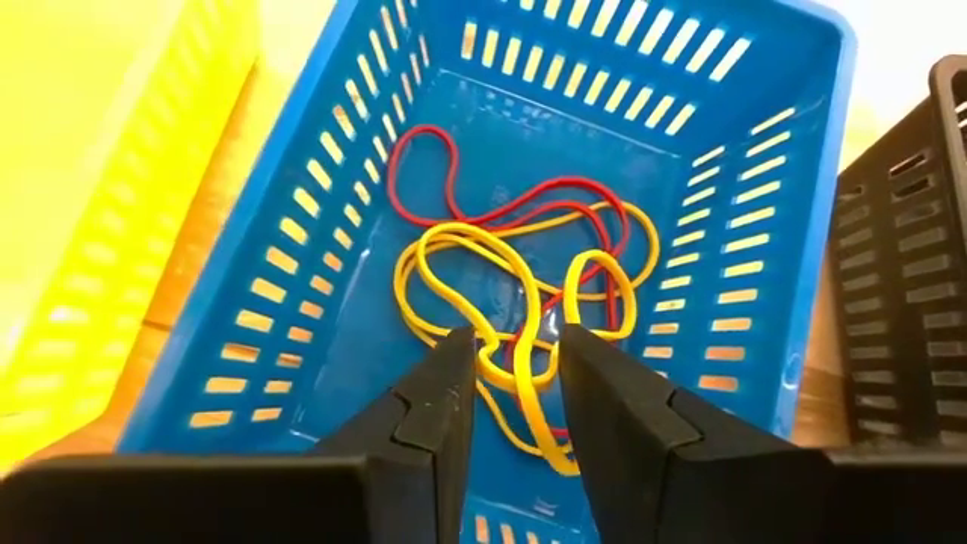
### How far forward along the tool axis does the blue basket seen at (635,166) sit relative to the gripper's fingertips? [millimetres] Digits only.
68

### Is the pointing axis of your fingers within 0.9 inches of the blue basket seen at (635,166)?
No

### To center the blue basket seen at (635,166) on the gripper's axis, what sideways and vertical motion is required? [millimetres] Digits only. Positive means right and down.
40, -31

